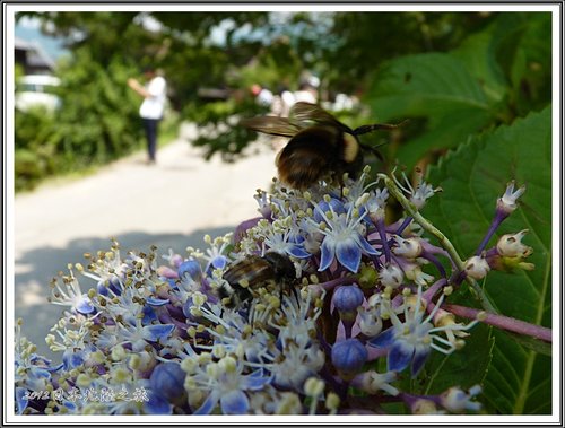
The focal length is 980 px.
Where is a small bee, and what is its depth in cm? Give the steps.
Pixel: (314, 143)
Edges: (241, 123), (380, 154)
Span in the image = √((380 − 241)² + (154 − 123)²) = 142 px
True span ≈ 2.5 cm
Depth = focal length × true span ÷ span in the image = 980 × 2.5 ÷ 142 = 17.3 cm
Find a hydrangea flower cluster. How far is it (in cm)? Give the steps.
Pixel: (268, 316)
Edges: (19, 366), (526, 262)
Span in the image = √((526 − 19)² + (366 − 262)²) = 518 px
True span ≈ 8.1 cm
Depth = focal length × true span ÷ span in the image = 980 × 8.1 ÷ 518 = 15.3 cm
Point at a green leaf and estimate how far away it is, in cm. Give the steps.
Pixel: (472, 223)
Edges: (495, 130), (522, 410)
Span in the image = √((522 − 495)² + (410 − 130)²) = 281 px
True span ≈ 5.2 cm
Depth = focal length × true span ÷ span in the image = 980 × 5.2 ÷ 281 = 18.1 cm
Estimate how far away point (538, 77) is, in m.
0.254
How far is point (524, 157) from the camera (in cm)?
18.6
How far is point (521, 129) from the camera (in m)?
0.188
